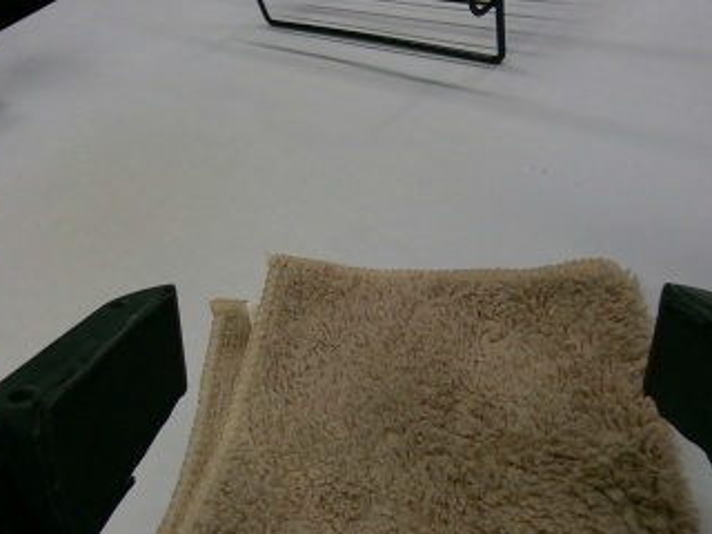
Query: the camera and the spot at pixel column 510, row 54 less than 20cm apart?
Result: no
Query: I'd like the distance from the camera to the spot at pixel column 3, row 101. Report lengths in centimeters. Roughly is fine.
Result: About 41cm from the camera.
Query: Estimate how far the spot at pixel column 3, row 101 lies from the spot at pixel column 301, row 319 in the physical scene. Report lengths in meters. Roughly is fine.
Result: About 0.41m apart.
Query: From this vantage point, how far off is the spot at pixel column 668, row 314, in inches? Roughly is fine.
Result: About 3in.
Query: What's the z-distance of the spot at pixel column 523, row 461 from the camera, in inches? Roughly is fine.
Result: It's roughly 4in from the lens.
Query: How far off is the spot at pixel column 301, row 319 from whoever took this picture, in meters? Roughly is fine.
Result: Depth: 0.16m.
